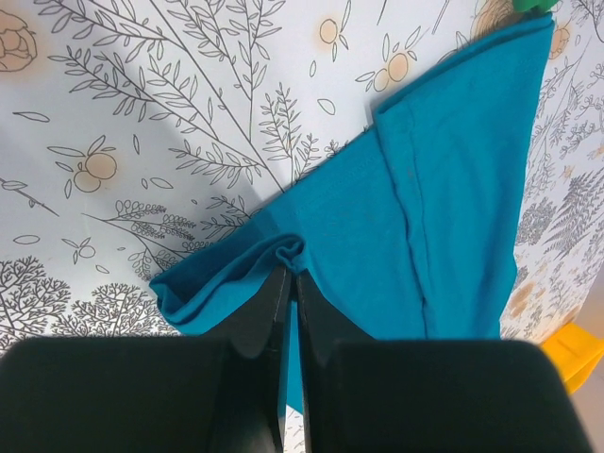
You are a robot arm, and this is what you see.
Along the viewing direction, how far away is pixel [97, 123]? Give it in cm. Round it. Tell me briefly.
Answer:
About 12 centimetres from the camera.
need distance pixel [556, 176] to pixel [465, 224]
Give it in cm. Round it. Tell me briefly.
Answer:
Looks like 12 centimetres.
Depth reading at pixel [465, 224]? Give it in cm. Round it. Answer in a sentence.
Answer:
The camera is 26 centimetres from pixel [465, 224].
